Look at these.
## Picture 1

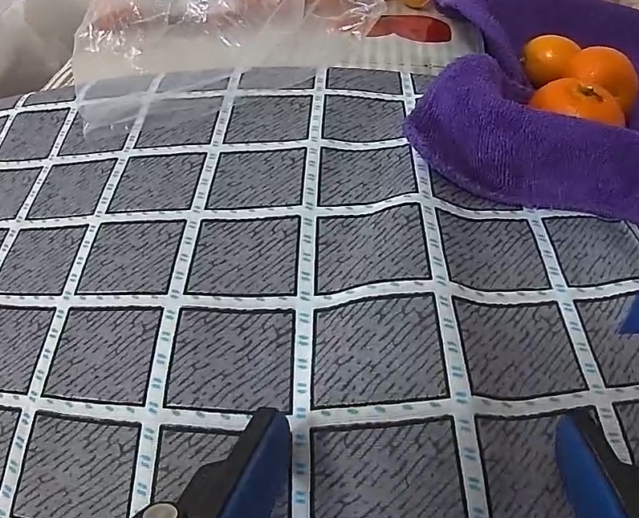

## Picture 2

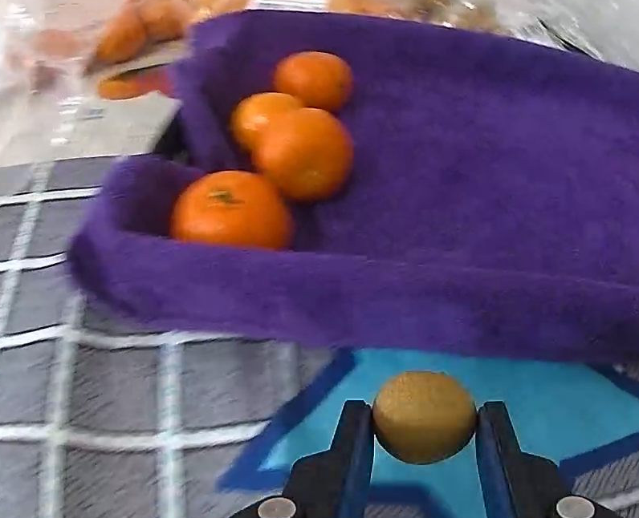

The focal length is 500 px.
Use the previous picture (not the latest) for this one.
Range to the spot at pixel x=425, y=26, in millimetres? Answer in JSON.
{"estimate_mm": 307}
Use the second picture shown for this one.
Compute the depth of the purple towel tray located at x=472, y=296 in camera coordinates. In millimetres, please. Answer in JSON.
{"estimate_mm": 148}
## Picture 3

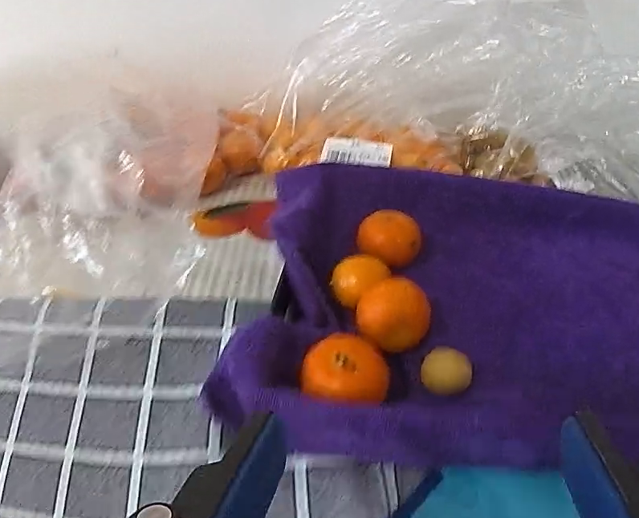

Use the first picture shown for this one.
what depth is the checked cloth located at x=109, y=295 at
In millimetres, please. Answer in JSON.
{"estimate_mm": 155}
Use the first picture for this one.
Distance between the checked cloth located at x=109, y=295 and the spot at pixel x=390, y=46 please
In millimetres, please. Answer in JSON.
{"estimate_mm": 222}
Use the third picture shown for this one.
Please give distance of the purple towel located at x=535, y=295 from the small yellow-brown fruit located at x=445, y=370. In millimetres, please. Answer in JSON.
{"estimate_mm": 101}
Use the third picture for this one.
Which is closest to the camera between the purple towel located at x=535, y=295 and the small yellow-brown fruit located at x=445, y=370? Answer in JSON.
{"estimate": "small yellow-brown fruit"}
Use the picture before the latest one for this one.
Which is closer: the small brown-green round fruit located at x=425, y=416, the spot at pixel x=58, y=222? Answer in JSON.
{"estimate": "small brown-green round fruit located at x=425, y=416"}
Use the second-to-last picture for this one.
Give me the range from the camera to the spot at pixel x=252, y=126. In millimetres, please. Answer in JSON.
{"estimate_mm": 215}
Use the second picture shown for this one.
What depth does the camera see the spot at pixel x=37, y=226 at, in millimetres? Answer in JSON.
{"estimate_mm": 206}
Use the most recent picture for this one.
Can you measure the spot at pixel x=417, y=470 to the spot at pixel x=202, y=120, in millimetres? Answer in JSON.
{"estimate_mm": 305}
